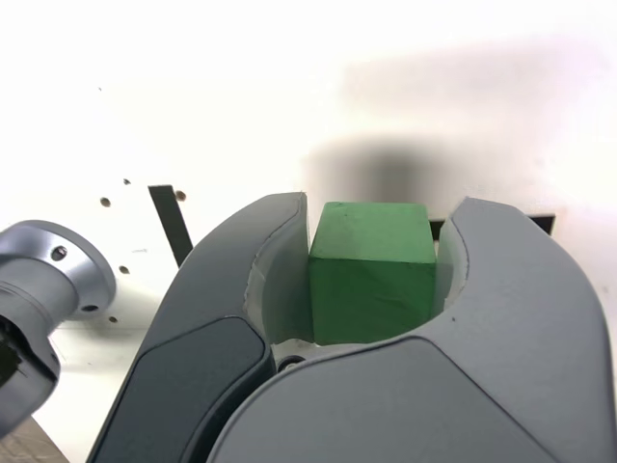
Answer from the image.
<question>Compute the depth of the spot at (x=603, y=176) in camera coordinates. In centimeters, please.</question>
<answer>~23.7 cm</answer>
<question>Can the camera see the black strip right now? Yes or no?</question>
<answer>yes</answer>
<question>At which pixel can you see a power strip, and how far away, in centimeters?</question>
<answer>I don't see the power strip anywhere in the frame.</answer>
